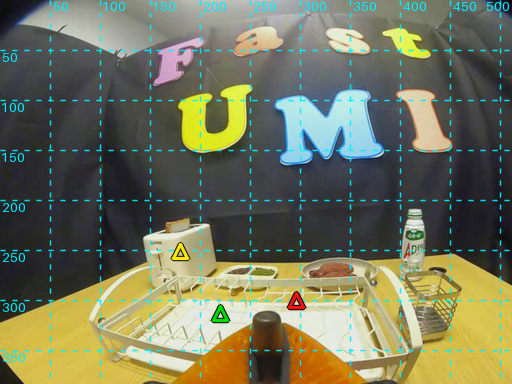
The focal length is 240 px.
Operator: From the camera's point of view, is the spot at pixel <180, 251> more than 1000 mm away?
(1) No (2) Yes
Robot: 1
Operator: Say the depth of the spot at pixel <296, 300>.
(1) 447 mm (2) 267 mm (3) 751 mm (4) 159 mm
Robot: 1
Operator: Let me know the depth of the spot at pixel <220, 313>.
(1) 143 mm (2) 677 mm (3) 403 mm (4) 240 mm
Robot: 3
